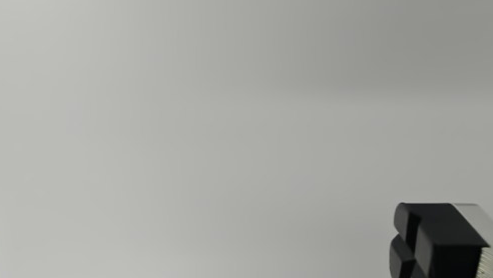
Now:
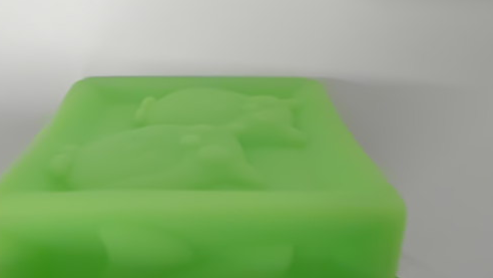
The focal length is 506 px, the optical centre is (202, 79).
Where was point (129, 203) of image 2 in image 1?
out of view
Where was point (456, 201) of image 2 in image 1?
out of view
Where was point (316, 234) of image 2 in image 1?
out of view
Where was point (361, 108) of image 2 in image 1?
out of view
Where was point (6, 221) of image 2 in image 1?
out of view
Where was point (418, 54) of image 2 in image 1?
out of view
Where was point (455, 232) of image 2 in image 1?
out of view
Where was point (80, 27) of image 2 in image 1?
out of view
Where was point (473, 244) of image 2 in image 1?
out of view
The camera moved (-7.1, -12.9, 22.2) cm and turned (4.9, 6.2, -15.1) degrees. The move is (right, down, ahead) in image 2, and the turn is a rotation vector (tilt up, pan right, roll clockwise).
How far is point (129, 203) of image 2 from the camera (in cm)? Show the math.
Same point in image 1: out of view, so can't triangulate
Depth by eye ≈ 6.6 cm
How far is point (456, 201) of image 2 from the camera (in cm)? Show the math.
Same point in image 1: out of view, so can't triangulate
Depth by eye ≈ 11.7 cm
